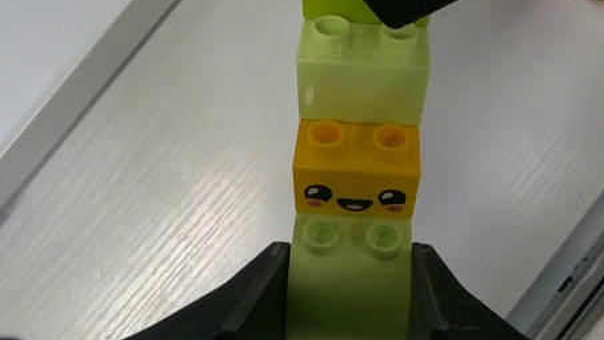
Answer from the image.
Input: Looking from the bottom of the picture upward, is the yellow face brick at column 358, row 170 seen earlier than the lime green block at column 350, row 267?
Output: no
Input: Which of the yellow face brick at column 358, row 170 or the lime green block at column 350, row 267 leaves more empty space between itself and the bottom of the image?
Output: the yellow face brick
